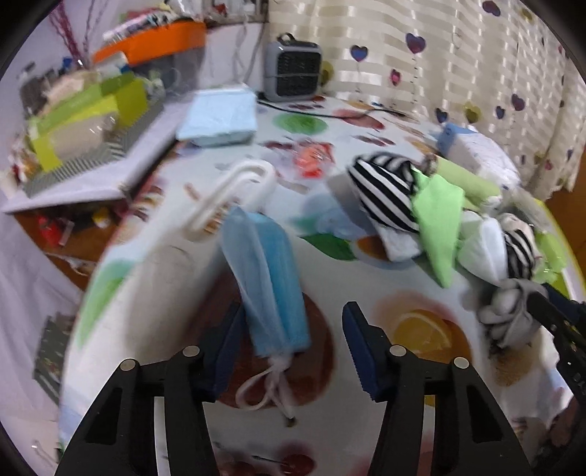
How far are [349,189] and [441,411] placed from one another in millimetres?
198

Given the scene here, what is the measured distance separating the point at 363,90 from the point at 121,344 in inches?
24.92

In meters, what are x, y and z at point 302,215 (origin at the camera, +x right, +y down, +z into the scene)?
(0.009, -0.027, 0.185)

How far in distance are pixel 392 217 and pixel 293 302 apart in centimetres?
9.2

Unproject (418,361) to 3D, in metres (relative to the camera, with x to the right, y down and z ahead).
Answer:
(0.046, 0.041, 0.065)

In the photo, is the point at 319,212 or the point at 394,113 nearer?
the point at 319,212

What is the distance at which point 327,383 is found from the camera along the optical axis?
0.363 feet

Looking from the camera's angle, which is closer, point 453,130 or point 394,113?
point 453,130

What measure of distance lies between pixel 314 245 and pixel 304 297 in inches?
1.66

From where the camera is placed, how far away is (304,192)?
0.667ft

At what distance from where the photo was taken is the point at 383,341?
0.080 metres

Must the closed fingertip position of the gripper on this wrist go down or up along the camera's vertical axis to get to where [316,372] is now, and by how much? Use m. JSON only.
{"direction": "down", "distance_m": 0.036}

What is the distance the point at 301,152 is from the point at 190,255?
15.0 cm

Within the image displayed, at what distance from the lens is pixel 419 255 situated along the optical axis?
0.548ft

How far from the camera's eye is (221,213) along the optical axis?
15.5 cm

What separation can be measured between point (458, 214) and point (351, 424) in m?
0.161

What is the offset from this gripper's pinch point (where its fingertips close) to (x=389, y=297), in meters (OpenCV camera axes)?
(0.069, -0.001, 0.014)

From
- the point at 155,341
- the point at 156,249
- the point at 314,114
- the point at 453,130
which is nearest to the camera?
the point at 155,341

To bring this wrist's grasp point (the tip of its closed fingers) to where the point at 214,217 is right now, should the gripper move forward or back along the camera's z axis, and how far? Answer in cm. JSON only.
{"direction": "forward", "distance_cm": 1.9}

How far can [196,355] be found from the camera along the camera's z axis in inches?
2.79

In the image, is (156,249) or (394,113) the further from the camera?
(394,113)

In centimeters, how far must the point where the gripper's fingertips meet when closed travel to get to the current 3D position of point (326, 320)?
2.4

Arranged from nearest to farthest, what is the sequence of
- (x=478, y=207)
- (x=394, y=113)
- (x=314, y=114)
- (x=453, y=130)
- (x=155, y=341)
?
(x=155, y=341)
(x=478, y=207)
(x=453, y=130)
(x=314, y=114)
(x=394, y=113)

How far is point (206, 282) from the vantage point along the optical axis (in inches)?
4.81

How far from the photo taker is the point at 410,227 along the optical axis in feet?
0.469

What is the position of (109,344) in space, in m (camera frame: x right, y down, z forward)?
(-0.095, 0.050, 0.081)

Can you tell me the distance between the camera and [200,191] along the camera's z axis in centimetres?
19.3
